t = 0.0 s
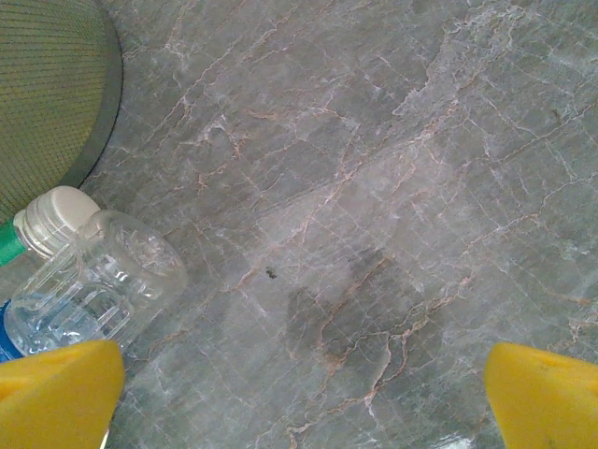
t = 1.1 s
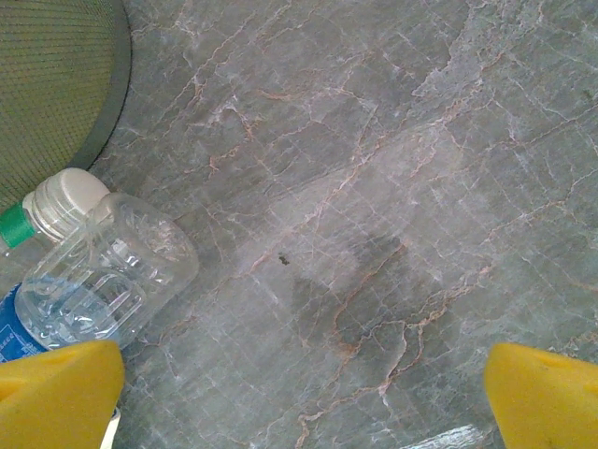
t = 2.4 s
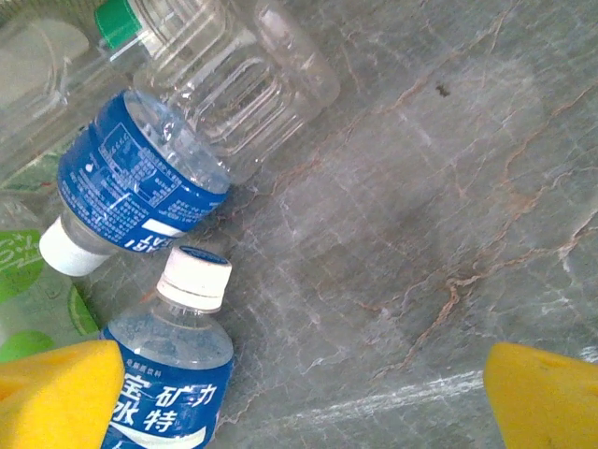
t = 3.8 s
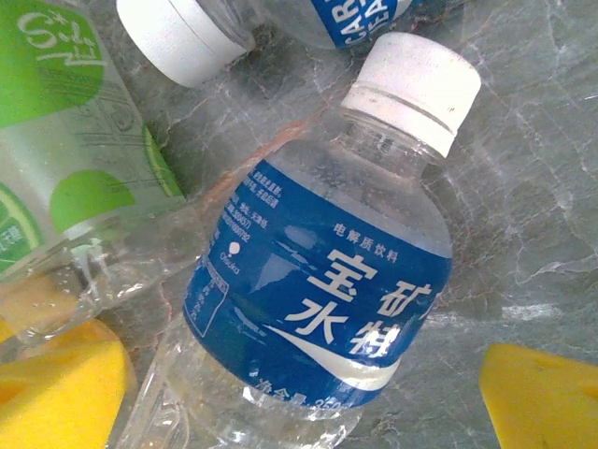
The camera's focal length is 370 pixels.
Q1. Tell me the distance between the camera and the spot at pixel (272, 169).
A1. 83 millimetres

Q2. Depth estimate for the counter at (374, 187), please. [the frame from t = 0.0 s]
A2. 217 millimetres

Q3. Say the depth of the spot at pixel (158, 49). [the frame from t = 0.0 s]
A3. 258 millimetres

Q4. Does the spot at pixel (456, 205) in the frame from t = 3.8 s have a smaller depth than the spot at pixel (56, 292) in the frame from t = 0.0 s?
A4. yes

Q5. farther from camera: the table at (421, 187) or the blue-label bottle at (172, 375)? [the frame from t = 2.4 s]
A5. the table

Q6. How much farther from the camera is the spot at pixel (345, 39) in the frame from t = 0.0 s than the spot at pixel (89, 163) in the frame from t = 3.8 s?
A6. 129 millimetres

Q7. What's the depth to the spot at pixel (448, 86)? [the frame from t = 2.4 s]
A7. 168 millimetres

